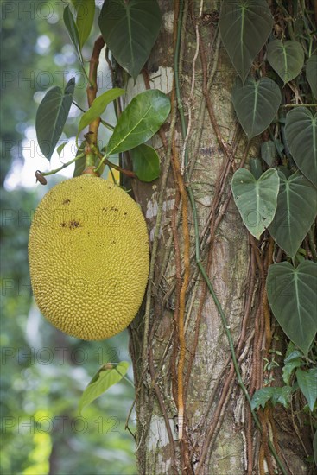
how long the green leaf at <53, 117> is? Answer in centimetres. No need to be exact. I'd put the green leaf at <53, 117> at 18 cm.
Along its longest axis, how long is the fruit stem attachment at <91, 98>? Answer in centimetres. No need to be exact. I'd put the fruit stem attachment at <91, 98> at 29 cm.
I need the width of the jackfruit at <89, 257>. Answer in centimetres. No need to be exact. Looks like 23 cm.
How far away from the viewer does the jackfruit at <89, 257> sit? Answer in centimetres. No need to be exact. It's 181 cm away.
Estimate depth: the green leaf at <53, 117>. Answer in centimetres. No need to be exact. The camera is 208 cm from the green leaf at <53, 117>.
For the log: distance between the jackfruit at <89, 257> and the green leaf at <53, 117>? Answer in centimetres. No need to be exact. Looks like 42 cm.
